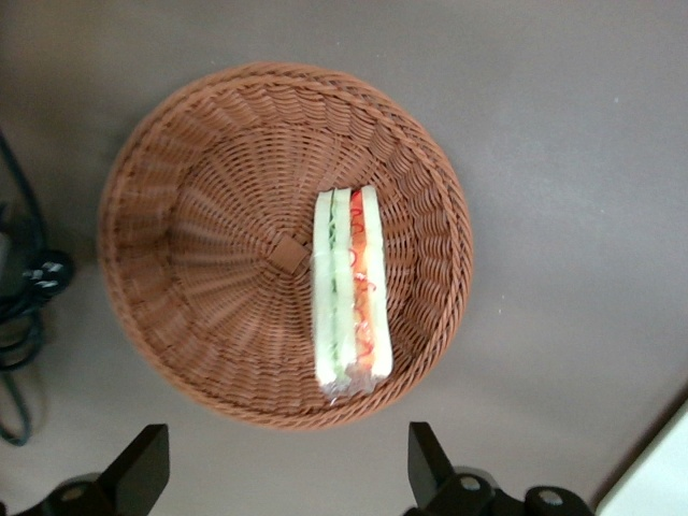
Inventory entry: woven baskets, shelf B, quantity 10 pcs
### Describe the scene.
A round woven basket sits on a plain grey surface with a wrapped sandwich inside it. Black cables lie at the left, and two dark gripper fingers show at the bottom. A pale object pokes in at the lower right corner.

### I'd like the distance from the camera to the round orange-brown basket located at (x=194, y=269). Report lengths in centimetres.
About 36.4 centimeters.

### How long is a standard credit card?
A standard credit card is about 85.6 mm long.

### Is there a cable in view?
Yes, at the left edge.

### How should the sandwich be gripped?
Grip it gently across its narrow sides so the soft bread isn't crushed.

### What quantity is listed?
10 pcs

